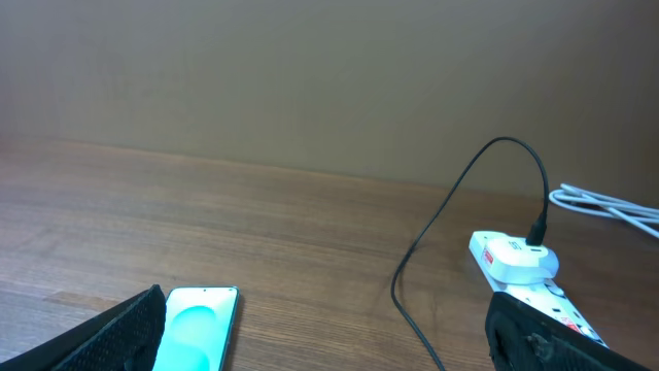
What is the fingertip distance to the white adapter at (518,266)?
Approx. 313 mm
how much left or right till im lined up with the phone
111 mm to the left
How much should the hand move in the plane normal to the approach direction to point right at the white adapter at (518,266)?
193 mm to the right, 143 mm down
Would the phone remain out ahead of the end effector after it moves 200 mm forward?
No
